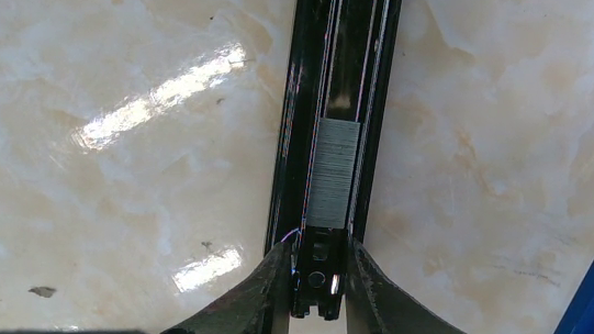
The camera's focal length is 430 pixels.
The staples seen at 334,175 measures 1.4 centimetres across.
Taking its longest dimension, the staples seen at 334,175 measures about 3.6 centimetres.
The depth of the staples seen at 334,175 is 14.2 centimetres.
